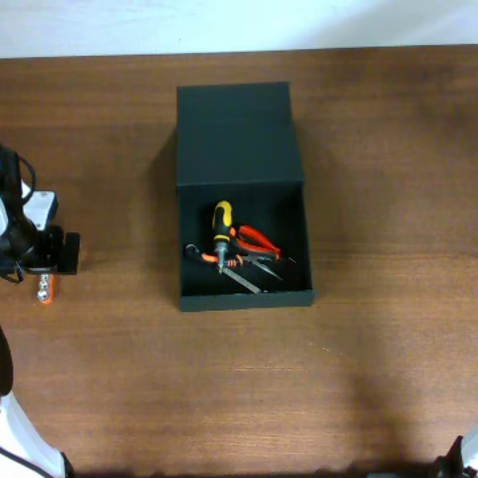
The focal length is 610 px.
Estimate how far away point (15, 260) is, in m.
0.820
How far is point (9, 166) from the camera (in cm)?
78.9
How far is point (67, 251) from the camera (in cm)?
87.1
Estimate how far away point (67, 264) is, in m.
0.863
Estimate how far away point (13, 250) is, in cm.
78.9
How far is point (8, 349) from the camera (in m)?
0.549
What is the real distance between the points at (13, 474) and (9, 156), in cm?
40.0
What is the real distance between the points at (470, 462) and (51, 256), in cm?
58.7
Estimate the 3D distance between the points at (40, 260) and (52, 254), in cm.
1.8
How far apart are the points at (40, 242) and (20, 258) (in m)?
0.037
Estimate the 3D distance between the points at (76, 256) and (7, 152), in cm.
17.3
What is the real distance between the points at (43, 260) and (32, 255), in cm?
2.1
